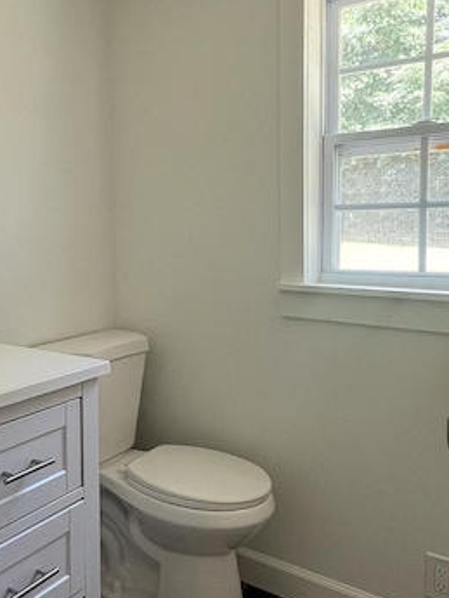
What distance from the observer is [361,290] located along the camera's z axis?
1.76 m

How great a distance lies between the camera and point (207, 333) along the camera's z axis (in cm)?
203

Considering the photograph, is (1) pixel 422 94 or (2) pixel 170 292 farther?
(2) pixel 170 292

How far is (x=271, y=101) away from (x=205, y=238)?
0.47 meters

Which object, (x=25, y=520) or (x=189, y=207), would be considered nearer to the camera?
(x=25, y=520)

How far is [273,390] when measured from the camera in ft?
6.38

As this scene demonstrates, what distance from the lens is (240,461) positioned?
188cm

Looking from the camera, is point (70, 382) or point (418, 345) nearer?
point (70, 382)

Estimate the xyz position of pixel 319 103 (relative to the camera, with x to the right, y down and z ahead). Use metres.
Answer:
(0.26, -0.59, 1.84)

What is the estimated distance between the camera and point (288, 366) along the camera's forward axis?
191 centimetres

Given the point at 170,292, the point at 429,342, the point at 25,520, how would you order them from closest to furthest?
the point at 25,520 → the point at 429,342 → the point at 170,292

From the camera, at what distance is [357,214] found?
1.87m

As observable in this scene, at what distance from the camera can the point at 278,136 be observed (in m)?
1.83

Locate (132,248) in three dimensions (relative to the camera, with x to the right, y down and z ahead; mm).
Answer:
(-355, -189, 2136)

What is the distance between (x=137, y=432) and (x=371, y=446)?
823mm

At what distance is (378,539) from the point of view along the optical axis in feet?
6.07

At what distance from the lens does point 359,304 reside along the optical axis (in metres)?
1.77

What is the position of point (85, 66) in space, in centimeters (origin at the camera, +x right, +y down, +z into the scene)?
(-50, -82, 198)

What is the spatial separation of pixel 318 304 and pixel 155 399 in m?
0.71

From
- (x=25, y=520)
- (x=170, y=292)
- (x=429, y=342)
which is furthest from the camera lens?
(x=170, y=292)

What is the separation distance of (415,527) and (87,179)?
1.47 metres

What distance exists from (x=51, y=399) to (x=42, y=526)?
264 millimetres

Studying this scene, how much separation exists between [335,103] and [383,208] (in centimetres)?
35
